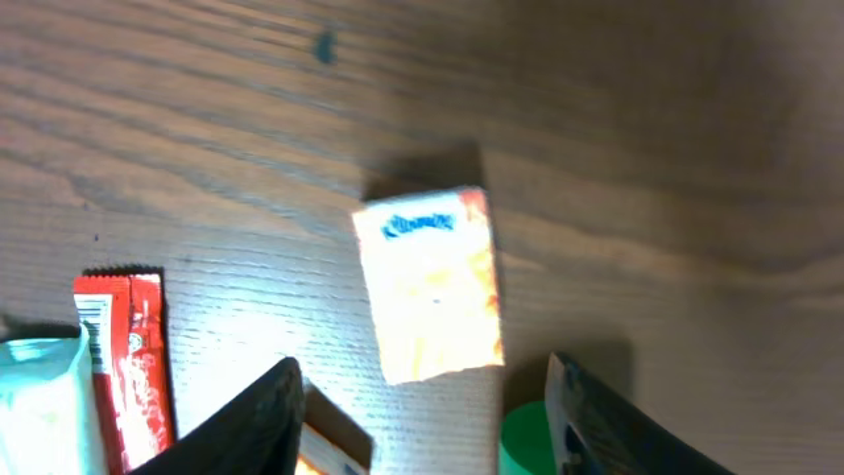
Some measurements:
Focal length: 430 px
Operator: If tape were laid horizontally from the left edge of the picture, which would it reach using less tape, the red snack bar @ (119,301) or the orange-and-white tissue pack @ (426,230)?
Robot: the red snack bar
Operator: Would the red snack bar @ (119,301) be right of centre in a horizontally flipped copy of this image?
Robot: yes
